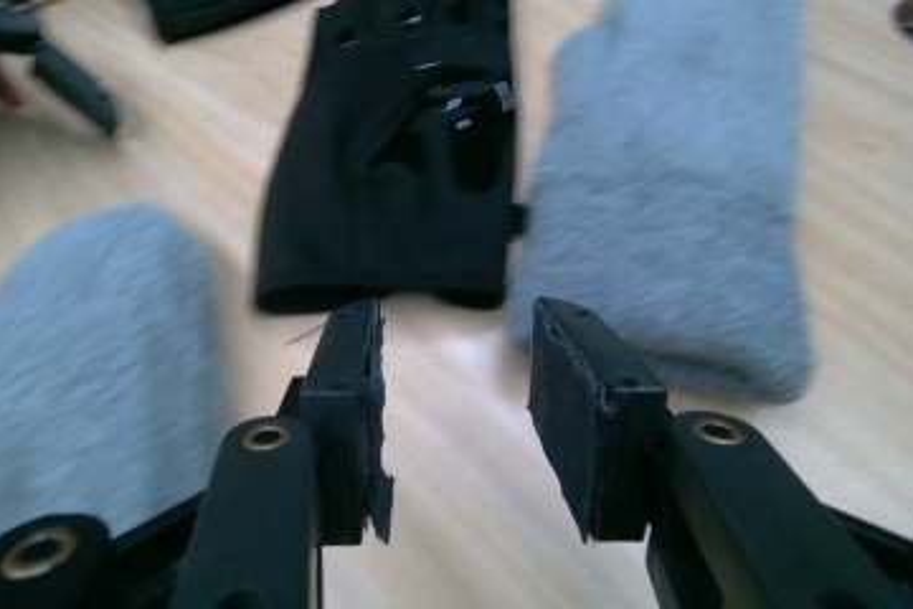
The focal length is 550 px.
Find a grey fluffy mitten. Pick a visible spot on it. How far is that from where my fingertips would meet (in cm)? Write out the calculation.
Where the fingertips would meet: pixel (453, 336), depth ≈ 11.2 cm
Grey fluffy mitten: pixel (658, 234), depth ≈ 16.5 cm
Ahead = object depth − fingertip depth = 16.5 − 11.2 = 5.3 cm
Right of the fingertips ≈ 6.6 cm
Down from the fingertips ≈ -2.7 cm
Straight-line distance = √(ahead² + right² + down²) = √(5.3² + 6.6² + (-2.7)²) = 8.9 cm
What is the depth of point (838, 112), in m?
0.23
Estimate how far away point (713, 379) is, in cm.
16.0
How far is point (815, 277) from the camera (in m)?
0.19
